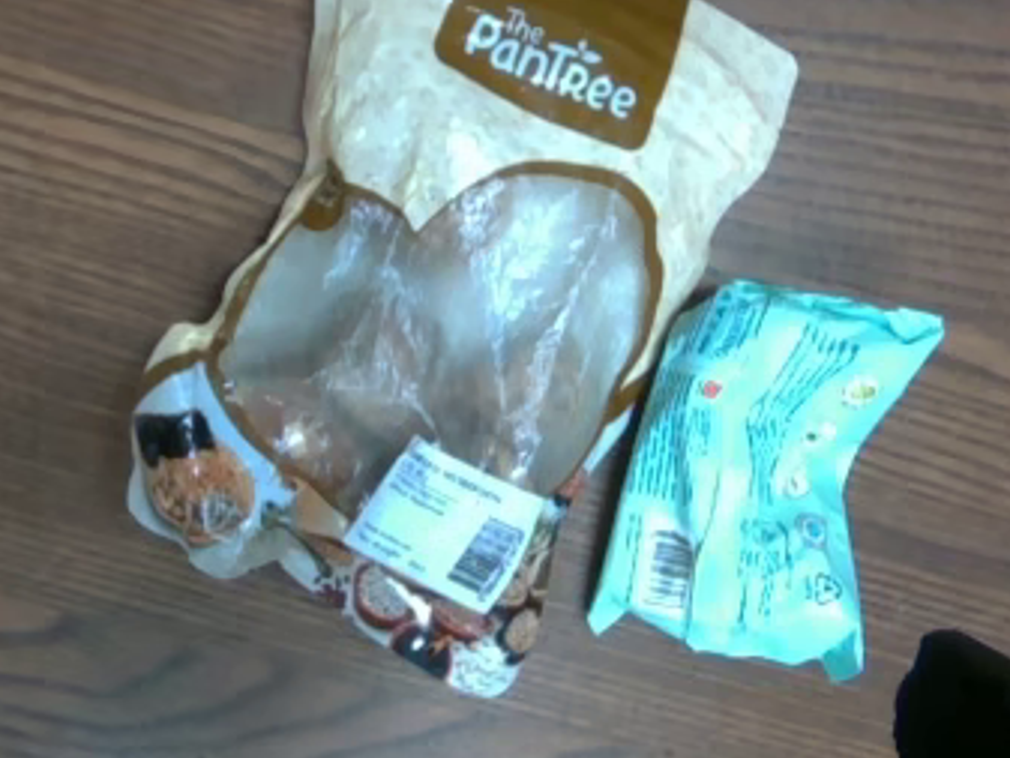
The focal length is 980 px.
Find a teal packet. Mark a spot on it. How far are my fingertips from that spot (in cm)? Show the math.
Where the fingertips would meet: at (422, 673), depth ~ 9.5 cm
Teal packet: at (765, 474), depth ~ 29.1 cm
Forward = object depth - fingertip depth = 29.1 - 9.5 = 19.6 cm
Right of the fingertips ~ 10.1 cm
Down from the fingertips ~ 1.0 cm
Total distance = sqrt(forward**2 + right**2 + down**2) = sqrt(19.6**2 + 10.1**2 + 1.0**2) = 22.1 cm
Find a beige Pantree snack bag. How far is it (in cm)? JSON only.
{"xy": [505, 238], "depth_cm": 28.0}
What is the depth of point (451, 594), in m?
0.284
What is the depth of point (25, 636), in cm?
29.9
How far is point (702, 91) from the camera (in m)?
0.300
